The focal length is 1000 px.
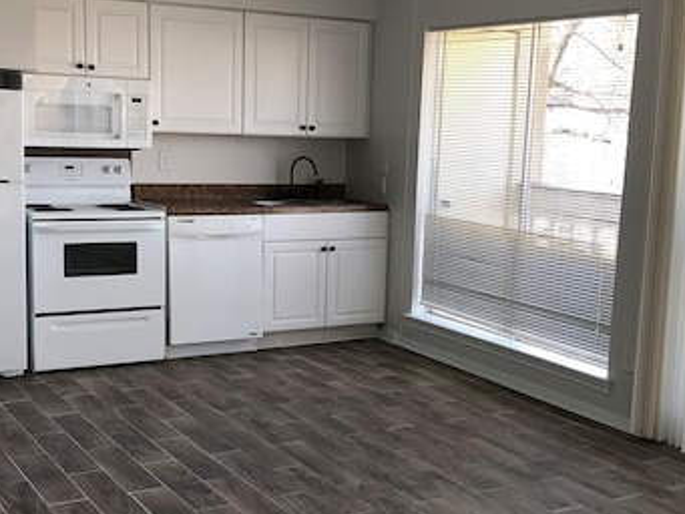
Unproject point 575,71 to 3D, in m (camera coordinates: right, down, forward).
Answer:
(1.25, -0.99, 5.34)

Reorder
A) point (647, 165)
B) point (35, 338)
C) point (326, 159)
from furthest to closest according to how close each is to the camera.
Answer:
point (326, 159), point (35, 338), point (647, 165)

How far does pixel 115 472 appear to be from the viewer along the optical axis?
4164 millimetres

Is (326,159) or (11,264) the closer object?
(11,264)

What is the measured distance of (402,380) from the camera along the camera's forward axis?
584 cm

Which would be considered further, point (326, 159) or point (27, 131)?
point (326, 159)

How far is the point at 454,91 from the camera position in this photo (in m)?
6.27

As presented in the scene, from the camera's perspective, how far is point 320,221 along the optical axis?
659 centimetres

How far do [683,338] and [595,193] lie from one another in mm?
1003

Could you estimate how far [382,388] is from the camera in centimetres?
565

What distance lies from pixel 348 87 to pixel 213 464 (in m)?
3.36

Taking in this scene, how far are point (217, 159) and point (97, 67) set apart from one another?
112 cm

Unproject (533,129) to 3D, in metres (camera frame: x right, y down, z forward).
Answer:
(1.08, -0.72, 5.64)

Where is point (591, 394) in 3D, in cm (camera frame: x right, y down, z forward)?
(130, 72, 514)

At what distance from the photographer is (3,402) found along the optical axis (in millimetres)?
5137

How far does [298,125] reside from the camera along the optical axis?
6745 mm

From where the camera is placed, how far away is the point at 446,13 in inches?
243

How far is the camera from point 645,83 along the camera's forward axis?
4793 millimetres

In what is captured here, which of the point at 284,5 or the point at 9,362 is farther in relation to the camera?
the point at 284,5

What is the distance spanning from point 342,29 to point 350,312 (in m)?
1.92

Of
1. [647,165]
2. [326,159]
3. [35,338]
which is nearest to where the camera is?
[647,165]

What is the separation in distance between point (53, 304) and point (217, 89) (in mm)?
1752

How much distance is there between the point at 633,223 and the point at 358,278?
7.64 feet
